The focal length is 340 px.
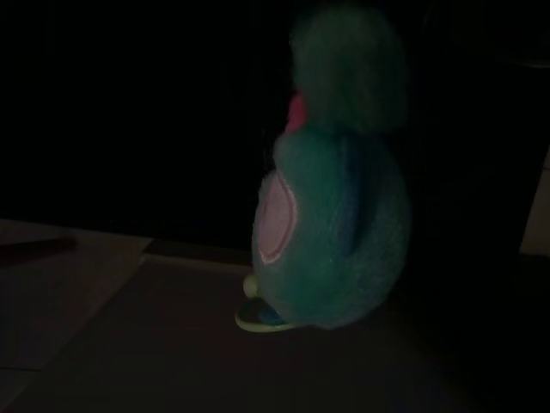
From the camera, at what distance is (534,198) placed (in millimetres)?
730

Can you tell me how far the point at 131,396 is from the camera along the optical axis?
266 mm

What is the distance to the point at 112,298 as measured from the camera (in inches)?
16.41

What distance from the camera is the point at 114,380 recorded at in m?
0.281

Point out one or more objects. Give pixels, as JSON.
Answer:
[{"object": "teal plush toy", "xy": [331, 224]}]

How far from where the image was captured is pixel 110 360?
0.306 m
